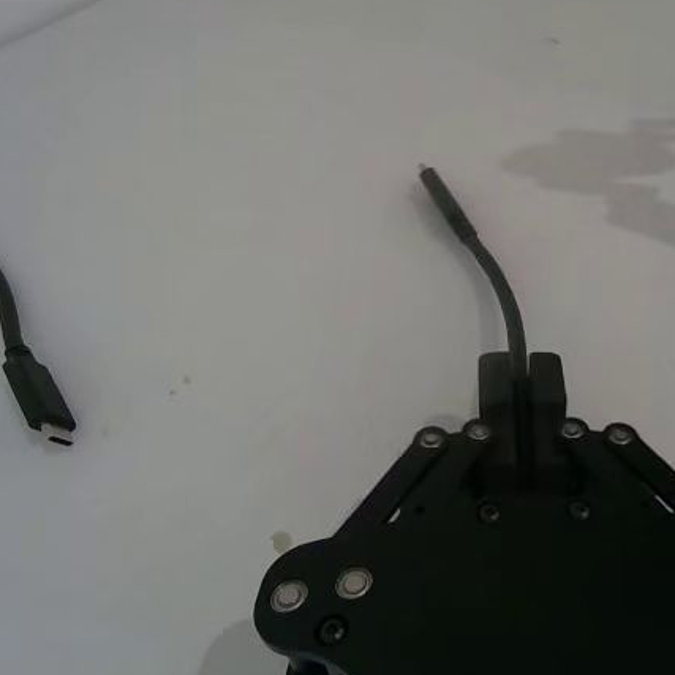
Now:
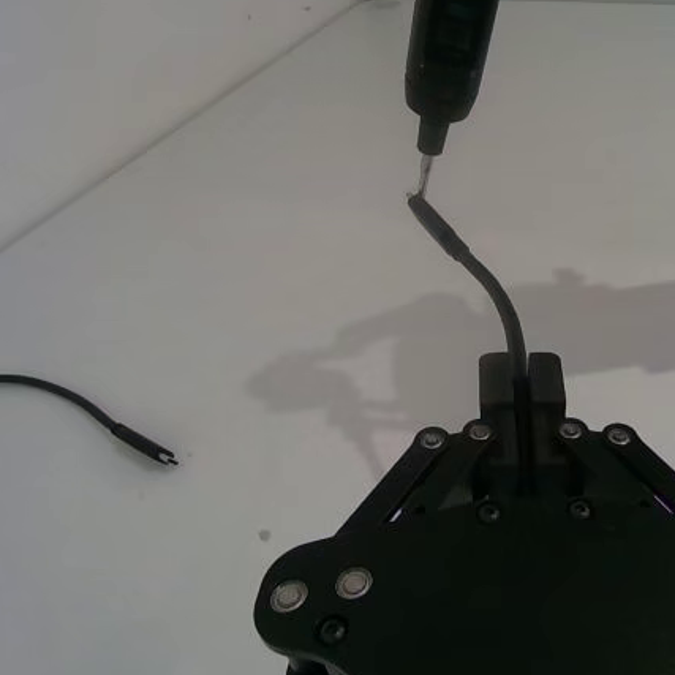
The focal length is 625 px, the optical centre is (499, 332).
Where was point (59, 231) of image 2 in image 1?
[92, 32]
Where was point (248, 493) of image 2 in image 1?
[288, 438]
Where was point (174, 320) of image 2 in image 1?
[218, 161]
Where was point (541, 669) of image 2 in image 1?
on the gripper
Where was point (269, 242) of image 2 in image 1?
[359, 77]
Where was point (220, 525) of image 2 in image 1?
[238, 483]
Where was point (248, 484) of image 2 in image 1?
[290, 422]
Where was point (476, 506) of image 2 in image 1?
on the gripper
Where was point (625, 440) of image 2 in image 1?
on the gripper
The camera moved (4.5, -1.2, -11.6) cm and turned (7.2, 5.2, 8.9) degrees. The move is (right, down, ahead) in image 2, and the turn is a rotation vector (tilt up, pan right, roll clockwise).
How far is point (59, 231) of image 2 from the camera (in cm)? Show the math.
Match in image 1: (92, 32)
Lens distortion: too large to triangulate
Depth by eye ≈ 45.7 cm
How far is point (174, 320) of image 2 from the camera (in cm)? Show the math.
Match in image 1: (218, 161)
Lens distortion: small
Without the rotation = (218, 161) rotated by (-7.2, -5.2, -8.9) degrees = (136, 287)
Disparity in x = 136 − 174 = -38 px
Pixels from centre = 136 − 499 = -363 px
Depth = (focal length × move right − pixels from centre × move ahead) ÷ disparity = (625 × 4.5 − (-363) × (-11.6)) ÷ (-38) = (2812.5 − 4210.8) ÷ (-38) = -1398.3 ÷ (-38) = 36.8 cm
